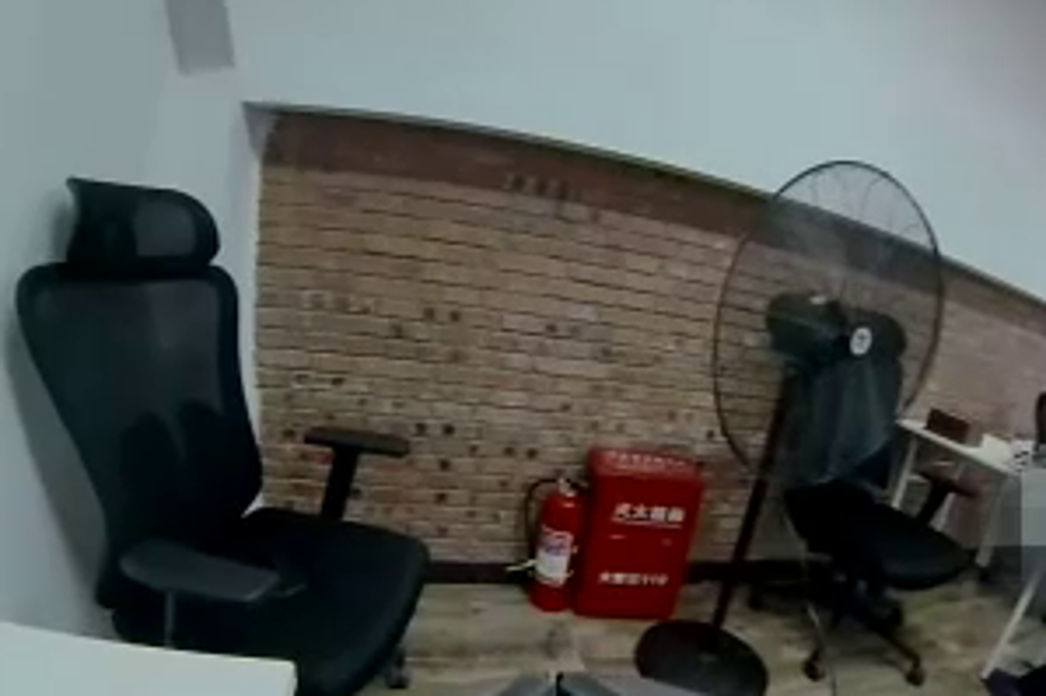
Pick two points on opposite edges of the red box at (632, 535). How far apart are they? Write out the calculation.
Physical size ≈ 33.5 cm
Edge pixels: (584, 530), (689, 541)
Apparent size = √((689 − 584)² + (541 − 530)²) = 106 px
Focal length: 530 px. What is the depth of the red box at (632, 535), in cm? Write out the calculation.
Depth = focal length × physical size ÷ apparent size = 530 × 33.5 ÷ 106 = 167.5 cm
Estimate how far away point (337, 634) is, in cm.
82.4
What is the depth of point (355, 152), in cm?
130.2
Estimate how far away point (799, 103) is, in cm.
136.9
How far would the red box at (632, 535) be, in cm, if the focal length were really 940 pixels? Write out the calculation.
Depth = focal length × physical size ÷ apparent size = 940 × 33.5 ÷ 106 = 297.1 cm
